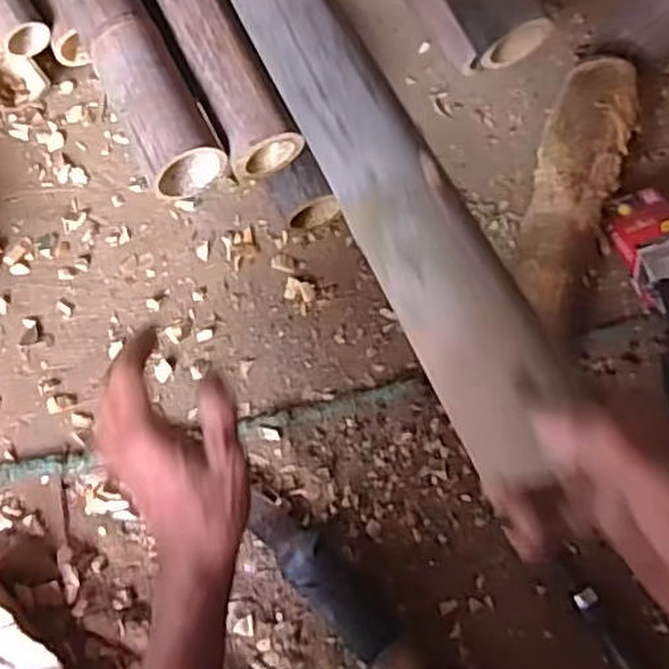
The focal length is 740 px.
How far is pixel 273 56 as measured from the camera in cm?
51.5

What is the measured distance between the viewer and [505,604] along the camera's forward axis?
667 mm

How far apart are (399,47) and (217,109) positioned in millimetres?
279

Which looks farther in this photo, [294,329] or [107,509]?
[294,329]

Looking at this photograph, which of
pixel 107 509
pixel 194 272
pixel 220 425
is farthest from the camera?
pixel 194 272

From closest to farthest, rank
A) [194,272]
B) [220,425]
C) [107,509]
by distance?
[220,425]
[107,509]
[194,272]

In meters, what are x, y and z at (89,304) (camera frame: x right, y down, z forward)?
(-0.238, -0.029, 0.684)

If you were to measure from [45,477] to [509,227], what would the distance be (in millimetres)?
497

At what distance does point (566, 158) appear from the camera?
731 millimetres

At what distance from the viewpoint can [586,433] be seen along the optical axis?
37.8 cm

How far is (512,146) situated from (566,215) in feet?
0.421

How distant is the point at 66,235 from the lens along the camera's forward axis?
69.7cm

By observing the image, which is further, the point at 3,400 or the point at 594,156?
the point at 594,156

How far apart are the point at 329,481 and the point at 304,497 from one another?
0.086ft

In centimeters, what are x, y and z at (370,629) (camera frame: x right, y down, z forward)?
(2.0, 22.7, 62.0)

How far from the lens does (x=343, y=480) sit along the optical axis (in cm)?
67.4

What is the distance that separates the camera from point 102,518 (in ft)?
2.058

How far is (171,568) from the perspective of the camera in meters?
0.459

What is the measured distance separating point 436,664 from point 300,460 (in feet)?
0.609

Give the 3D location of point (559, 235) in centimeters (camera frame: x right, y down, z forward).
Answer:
(18.9, -9.1, 70.1)

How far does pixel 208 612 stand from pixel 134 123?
39.1 centimetres

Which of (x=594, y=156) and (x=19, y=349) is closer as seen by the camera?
(x=19, y=349)

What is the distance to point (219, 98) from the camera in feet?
2.045
